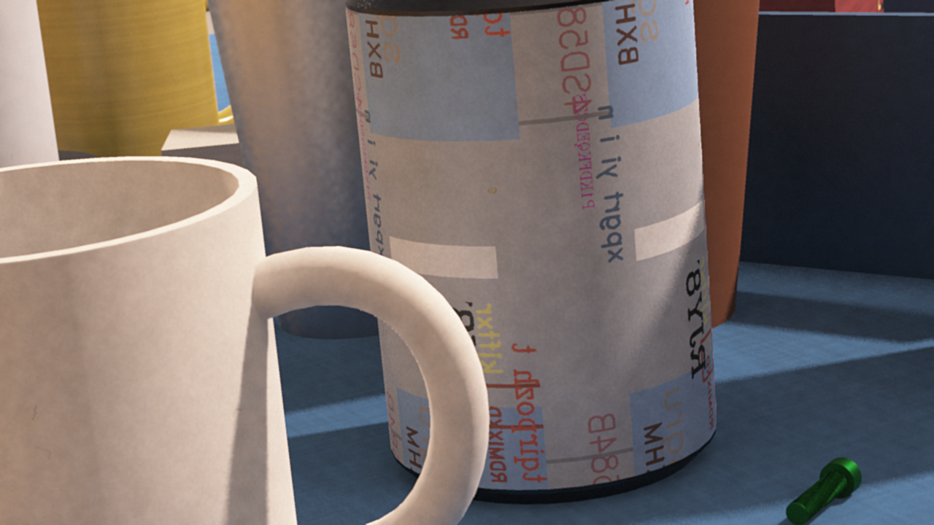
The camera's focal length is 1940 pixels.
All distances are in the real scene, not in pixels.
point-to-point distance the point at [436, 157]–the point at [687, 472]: 9.0 cm
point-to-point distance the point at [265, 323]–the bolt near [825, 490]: 12.7 cm
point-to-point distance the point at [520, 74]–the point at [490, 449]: 8.0 cm
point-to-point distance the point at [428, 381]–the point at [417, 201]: 8.0 cm
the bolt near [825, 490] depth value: 38.9 cm
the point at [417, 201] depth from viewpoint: 39.8 cm
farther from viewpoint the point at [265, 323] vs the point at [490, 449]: the point at [490, 449]
